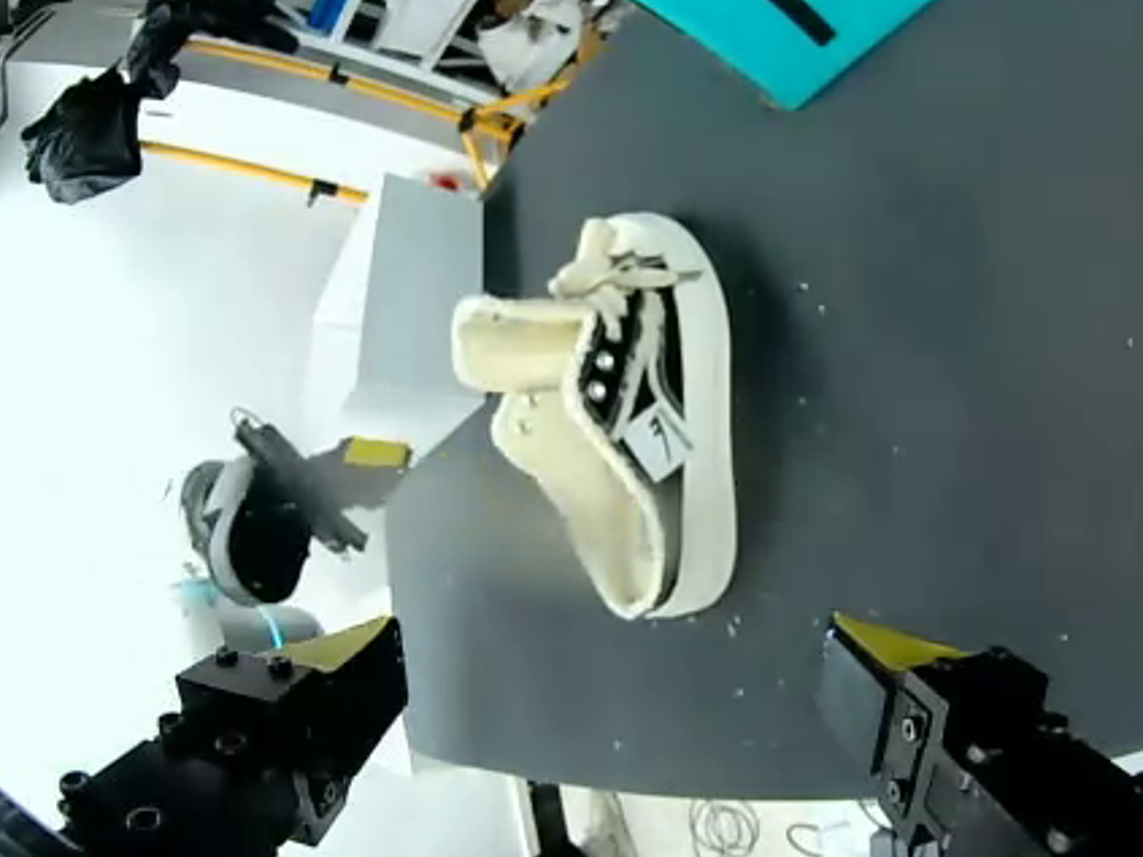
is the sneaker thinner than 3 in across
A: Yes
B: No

B

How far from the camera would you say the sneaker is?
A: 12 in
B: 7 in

A

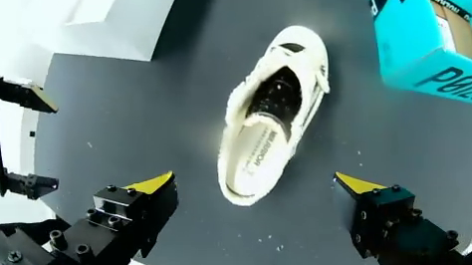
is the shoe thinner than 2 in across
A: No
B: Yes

A

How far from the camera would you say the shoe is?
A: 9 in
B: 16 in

A

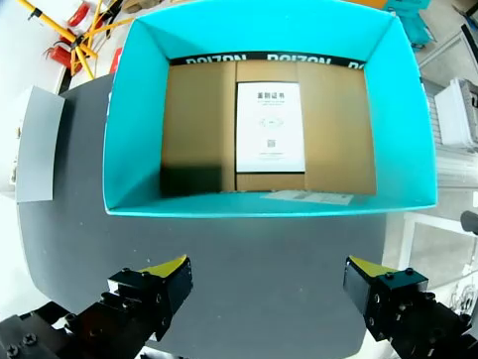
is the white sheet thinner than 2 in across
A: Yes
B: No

B

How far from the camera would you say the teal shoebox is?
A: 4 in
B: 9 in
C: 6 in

B

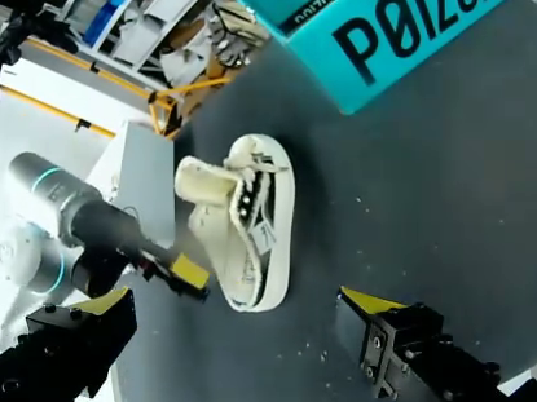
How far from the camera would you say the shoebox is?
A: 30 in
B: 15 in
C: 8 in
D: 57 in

C

